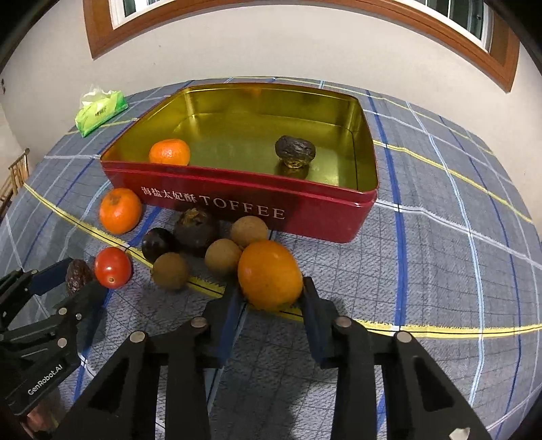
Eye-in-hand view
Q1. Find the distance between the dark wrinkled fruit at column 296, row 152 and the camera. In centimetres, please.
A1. Approximately 16.8 centimetres

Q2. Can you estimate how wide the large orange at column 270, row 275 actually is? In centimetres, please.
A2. Approximately 3.2 centimetres

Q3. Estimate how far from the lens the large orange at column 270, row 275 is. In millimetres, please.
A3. Approximately 101 millimetres

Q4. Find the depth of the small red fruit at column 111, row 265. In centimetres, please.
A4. Approximately 11.2 centimetres

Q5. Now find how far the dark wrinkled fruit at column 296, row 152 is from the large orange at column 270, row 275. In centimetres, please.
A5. Approximately 11.3 centimetres

